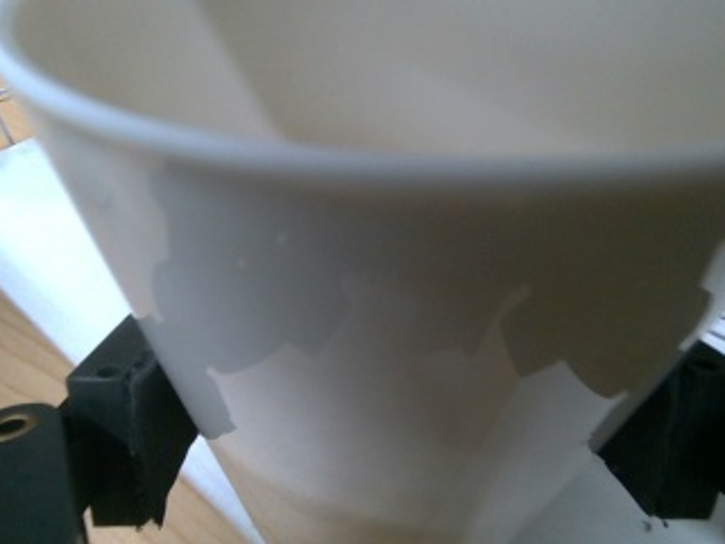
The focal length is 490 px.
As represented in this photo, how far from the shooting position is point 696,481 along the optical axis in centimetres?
7.4

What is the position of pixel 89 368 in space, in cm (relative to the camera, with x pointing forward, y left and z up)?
(6.8, 3.9, -1.4)

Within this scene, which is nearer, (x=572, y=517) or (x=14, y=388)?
(x=572, y=517)

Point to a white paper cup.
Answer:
(427, 295)

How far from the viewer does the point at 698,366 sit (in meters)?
0.071

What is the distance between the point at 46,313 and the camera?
15.7 cm

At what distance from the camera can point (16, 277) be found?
16.6 centimetres

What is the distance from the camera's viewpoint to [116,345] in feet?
0.244

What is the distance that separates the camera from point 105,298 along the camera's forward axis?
0.534 feet

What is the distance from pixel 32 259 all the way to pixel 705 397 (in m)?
0.196

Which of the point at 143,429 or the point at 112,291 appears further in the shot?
the point at 112,291

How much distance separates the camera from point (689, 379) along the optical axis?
2.73 inches

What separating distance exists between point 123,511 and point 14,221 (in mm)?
162

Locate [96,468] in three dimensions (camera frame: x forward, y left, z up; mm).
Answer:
(68, 38, -28)

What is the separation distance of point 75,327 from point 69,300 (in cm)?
1.3

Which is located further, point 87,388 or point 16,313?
point 16,313

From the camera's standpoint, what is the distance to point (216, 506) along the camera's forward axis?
136mm

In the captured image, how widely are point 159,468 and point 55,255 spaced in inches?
5.32
